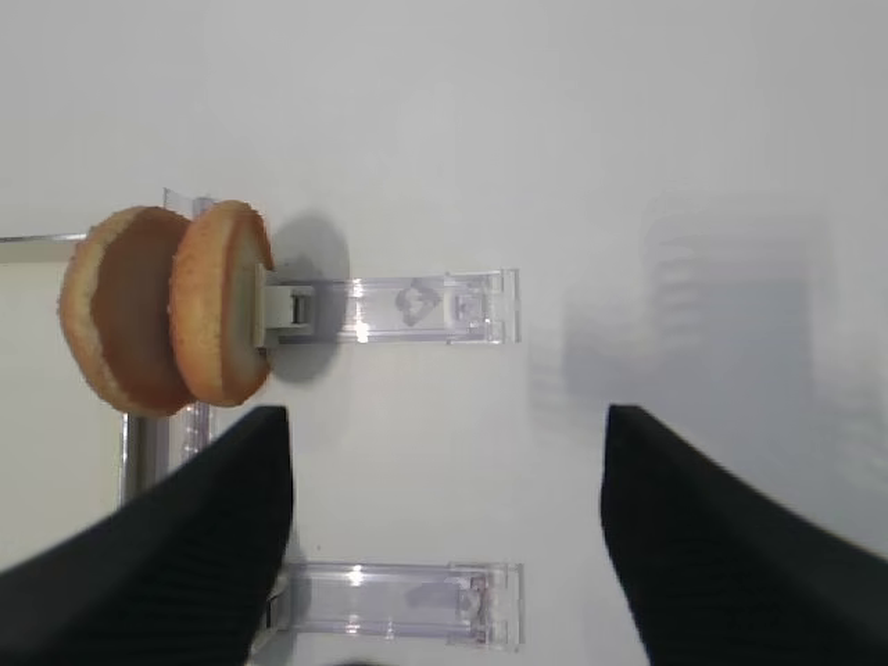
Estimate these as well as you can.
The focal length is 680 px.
Question: lateral offset of the domed golden-brown speckled top bun at (115, 287) from the gripper fingers?
A: right by 13cm B: left by 13cm
Answer: B

Question: How far away from the viewer does the domed golden-brown speckled top bun at (115, 287) sit?
A: 43cm B: 27cm C: 17cm D: 11cm
Answer: B

